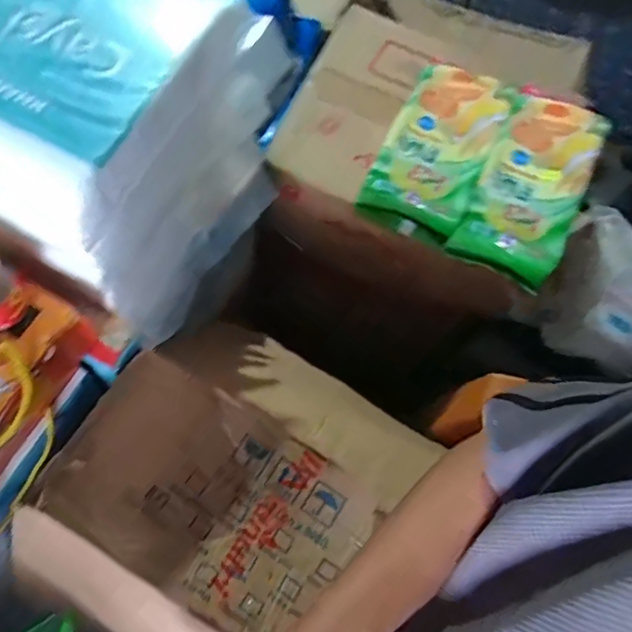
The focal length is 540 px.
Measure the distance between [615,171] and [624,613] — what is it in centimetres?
134.1

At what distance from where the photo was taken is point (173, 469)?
18.55 inches

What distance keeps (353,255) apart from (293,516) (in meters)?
0.39

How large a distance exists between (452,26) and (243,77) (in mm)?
792

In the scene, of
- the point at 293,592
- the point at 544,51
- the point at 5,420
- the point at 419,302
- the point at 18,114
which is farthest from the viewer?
the point at 544,51

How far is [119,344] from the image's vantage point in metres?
0.50

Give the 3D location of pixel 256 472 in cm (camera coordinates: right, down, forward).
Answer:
(-6.0, 15.2, 49.6)

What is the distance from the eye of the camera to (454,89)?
27.08 inches

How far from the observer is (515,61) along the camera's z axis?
45.67 inches

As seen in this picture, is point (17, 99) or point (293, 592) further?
point (293, 592)

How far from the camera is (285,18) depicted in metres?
0.75

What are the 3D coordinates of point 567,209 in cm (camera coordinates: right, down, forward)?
(26.4, -10.7, 64.1)

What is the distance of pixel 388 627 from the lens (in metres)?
0.36

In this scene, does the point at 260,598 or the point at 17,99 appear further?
the point at 260,598

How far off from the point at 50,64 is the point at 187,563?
399 mm

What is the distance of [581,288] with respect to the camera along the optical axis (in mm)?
755

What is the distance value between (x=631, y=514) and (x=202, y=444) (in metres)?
0.35

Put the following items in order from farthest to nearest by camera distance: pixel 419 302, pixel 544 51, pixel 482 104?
pixel 544 51
pixel 419 302
pixel 482 104

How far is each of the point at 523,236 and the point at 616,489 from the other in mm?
395

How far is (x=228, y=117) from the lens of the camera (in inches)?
19.96

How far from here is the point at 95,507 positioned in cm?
42.8

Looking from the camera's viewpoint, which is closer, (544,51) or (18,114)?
(18,114)

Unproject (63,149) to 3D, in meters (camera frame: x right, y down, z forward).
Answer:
(-0.164, -0.105, 0.341)
